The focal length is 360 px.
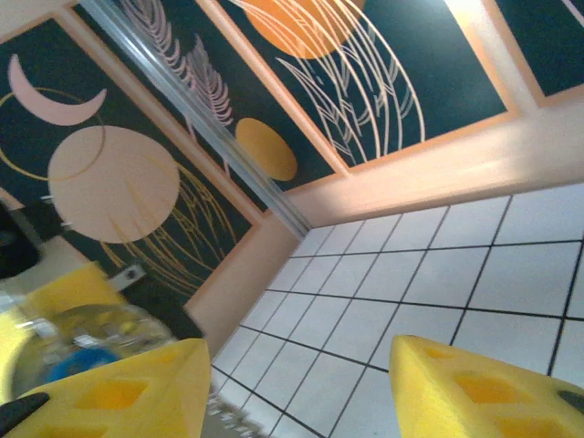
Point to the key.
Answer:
(76,368)

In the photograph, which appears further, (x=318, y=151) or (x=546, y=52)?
(x=318, y=151)

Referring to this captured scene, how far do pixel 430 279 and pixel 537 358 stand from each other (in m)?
0.180

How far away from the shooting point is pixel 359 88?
56.7 centimetres

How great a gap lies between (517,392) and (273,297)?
0.744 m

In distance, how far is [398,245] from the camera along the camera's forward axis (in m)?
0.612

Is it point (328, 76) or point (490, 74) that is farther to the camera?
point (328, 76)

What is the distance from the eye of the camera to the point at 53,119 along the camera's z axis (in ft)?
2.337

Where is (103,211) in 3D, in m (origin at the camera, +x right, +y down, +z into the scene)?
(-0.390, -0.024, 0.743)

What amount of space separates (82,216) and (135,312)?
2.242 ft

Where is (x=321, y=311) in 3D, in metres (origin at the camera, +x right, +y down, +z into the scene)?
(0.052, 0.153, 0.623)

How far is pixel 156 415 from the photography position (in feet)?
0.203

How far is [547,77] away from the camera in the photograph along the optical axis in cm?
40.7

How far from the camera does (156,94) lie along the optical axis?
82.4 centimetres

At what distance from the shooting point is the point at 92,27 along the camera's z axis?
30.07 inches

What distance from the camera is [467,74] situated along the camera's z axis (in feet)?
1.494

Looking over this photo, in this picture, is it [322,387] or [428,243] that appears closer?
[322,387]

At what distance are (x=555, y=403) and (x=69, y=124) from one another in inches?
33.98
